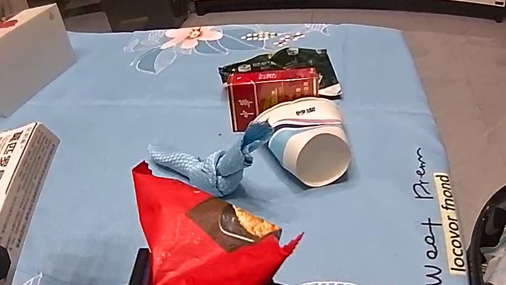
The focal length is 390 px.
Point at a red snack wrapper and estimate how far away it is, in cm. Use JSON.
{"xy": [214, 257], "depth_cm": 10.4}
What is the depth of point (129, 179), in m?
0.381
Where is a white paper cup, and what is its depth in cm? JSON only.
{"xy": [308, 143], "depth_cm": 30.0}
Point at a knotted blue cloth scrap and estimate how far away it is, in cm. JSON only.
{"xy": [217, 174], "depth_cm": 32.4}
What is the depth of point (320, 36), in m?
0.556
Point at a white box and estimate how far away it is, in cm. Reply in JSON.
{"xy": [8, 63], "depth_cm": 53.5}
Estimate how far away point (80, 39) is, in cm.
72.1
